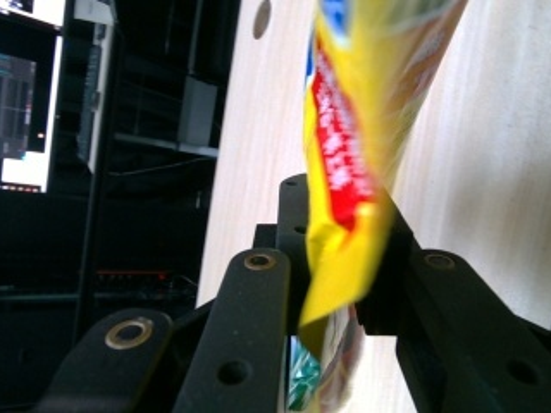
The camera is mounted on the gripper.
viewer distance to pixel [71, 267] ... 1.80 m
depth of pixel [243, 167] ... 0.49 m
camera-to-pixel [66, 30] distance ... 1.56 m
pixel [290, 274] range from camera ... 0.07 m
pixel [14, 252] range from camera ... 1.69 m
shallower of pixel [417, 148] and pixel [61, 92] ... pixel [417, 148]
